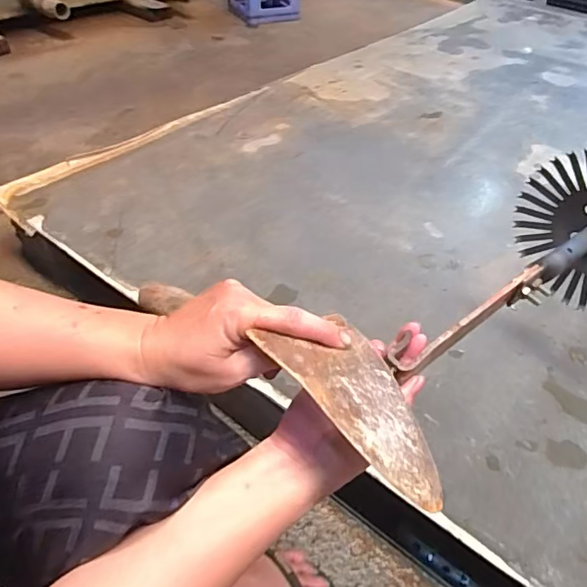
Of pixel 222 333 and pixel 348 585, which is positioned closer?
pixel 222 333

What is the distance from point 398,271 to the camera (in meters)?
0.903

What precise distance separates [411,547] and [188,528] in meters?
0.464

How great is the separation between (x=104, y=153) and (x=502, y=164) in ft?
3.010

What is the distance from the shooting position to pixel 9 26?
7.119 feet

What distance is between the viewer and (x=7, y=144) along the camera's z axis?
148.8 centimetres

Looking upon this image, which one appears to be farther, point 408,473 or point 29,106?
point 29,106

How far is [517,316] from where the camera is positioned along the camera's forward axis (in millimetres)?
803

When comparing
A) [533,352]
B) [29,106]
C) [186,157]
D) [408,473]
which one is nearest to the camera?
[408,473]

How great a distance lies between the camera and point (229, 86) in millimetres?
1952

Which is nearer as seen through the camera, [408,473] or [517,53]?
[408,473]

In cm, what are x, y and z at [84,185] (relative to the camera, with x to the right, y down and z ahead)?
(-41.3, -23.0, 110.5)

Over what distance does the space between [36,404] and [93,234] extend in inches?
25.81

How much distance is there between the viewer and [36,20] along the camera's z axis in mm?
2197

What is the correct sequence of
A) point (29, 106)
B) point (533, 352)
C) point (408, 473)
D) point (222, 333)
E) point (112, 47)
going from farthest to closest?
1. point (112, 47)
2. point (29, 106)
3. point (533, 352)
4. point (222, 333)
5. point (408, 473)

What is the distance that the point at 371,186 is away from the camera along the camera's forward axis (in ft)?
3.604

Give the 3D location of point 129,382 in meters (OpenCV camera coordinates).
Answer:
(-0.107, 0.057, 0.378)

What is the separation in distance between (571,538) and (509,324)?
1.042 ft

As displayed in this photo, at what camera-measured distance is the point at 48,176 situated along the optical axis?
44.15 inches

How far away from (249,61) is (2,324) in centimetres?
192.7

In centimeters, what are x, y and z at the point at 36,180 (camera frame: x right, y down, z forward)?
(-50.2, -23.7, 109.9)

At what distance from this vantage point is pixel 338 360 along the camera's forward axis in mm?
354

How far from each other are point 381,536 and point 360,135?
91.0 cm
